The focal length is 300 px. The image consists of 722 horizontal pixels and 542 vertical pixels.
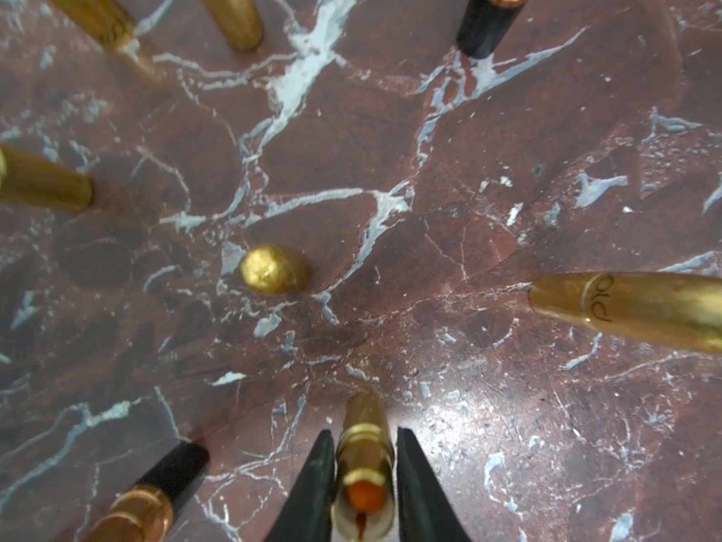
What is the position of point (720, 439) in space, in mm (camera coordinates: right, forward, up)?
(162, 134, -71)

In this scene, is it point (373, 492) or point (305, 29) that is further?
point (305, 29)

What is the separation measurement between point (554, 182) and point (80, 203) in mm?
207

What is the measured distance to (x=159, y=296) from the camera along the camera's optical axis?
0.14 metres

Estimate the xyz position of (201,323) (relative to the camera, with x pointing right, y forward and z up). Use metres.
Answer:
(-0.070, 0.135, -0.021)

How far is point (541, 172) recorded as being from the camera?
13.5 centimetres

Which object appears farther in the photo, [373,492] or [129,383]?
[129,383]

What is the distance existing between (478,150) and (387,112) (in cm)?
4.3

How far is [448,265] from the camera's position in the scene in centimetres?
13.4

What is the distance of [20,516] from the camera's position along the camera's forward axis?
0.442 feet

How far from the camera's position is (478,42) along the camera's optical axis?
0.13 m

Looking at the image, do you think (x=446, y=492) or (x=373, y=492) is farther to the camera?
(x=446, y=492)

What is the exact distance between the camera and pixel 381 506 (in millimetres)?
79

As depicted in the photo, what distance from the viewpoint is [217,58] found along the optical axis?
0.14 metres

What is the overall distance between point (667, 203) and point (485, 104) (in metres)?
0.09

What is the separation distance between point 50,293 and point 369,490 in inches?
6.14

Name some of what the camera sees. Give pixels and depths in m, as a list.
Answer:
- bench (447, 188): 0.134 m
- uncapped lipstick (363, 469): 0.081 m
- loose gold cap (273, 276): 0.100 m
- nearby black tube (176, 469): 0.117 m

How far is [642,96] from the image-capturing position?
0.14 meters
